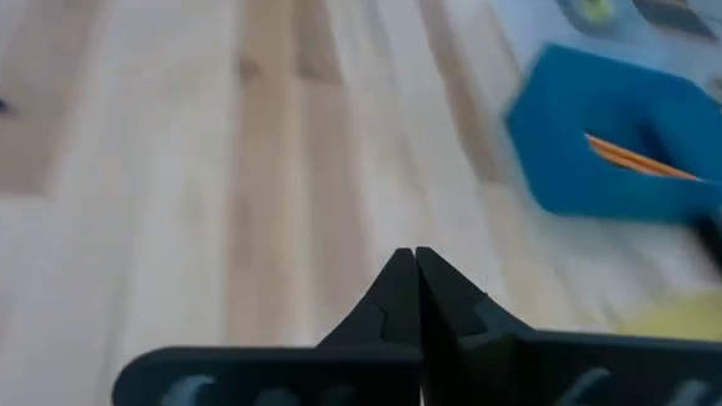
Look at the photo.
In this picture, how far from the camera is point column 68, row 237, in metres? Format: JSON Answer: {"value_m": 0.192}
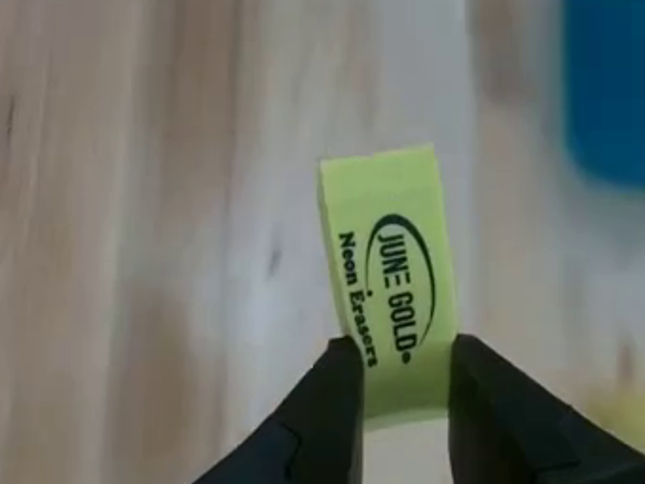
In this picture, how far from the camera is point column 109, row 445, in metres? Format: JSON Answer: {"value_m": 0.175}
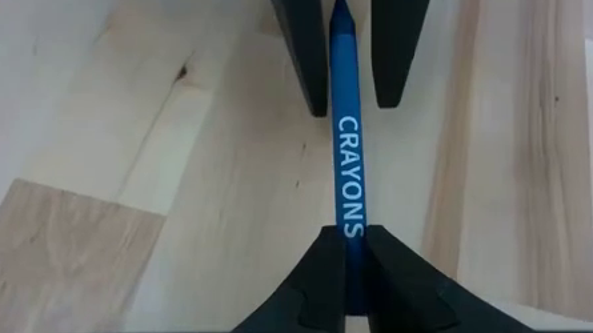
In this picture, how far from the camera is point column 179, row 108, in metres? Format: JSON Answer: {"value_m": 0.143}
